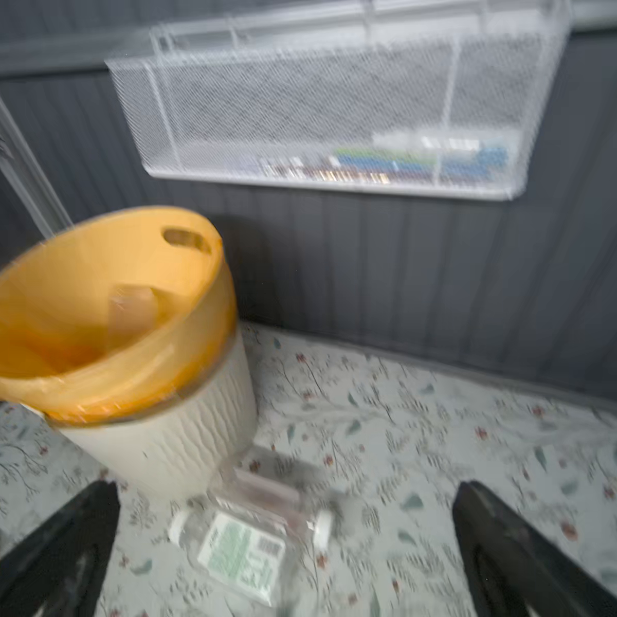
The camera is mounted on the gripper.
The overall length of the bottle at 235,549 works out to 16 centimetres.
Between the bottle at 235,549 and the bin, the one that lies farther from the camera is the bottle.
